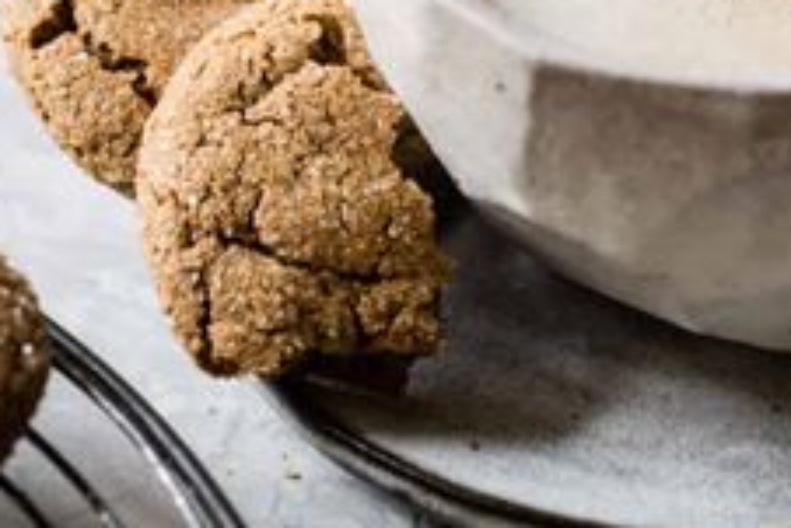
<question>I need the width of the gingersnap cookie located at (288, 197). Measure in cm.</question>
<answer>around 4.3 cm</answer>
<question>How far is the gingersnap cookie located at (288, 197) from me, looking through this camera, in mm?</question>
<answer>around 556 mm</answer>
